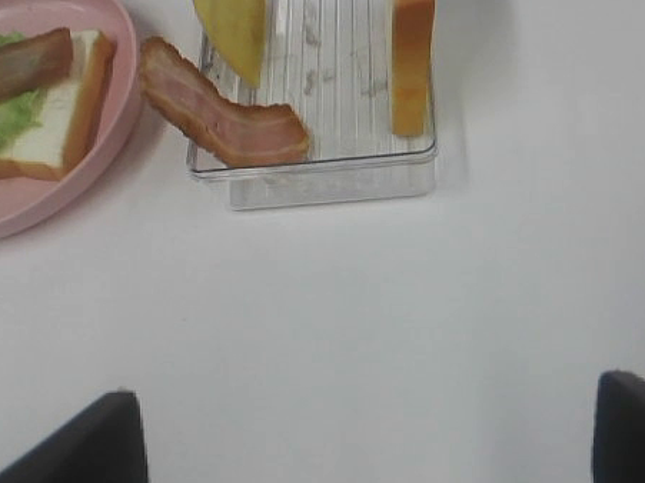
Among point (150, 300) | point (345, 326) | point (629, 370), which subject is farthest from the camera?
point (150, 300)

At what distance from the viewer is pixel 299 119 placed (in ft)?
1.449

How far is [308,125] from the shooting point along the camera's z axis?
44.0cm

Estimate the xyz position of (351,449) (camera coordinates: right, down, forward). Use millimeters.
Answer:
(14, 100, 344)

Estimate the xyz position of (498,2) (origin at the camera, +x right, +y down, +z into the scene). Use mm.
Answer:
(114, -155, 460)

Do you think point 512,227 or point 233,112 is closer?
point 512,227

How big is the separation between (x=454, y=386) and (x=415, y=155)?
11.7 cm

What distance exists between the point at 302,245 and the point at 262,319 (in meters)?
0.048

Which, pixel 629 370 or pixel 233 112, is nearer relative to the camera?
pixel 629 370

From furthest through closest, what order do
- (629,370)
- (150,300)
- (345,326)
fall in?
(150,300), (345,326), (629,370)

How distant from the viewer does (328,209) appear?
41.0 cm

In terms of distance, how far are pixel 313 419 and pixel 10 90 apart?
27.8 cm

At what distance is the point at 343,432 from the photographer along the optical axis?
1.145 ft

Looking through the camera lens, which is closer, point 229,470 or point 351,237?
point 229,470

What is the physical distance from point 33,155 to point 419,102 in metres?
0.231

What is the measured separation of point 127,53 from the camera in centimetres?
47.6

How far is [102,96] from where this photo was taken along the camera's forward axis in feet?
1.546

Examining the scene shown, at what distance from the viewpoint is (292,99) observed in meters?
0.452

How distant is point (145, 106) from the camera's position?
0.472m

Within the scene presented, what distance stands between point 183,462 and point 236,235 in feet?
0.418

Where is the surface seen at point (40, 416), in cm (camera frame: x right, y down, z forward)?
(-14.7, 9.2, 38.4)

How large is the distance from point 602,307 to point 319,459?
0.522 ft

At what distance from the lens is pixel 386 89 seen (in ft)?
1.451
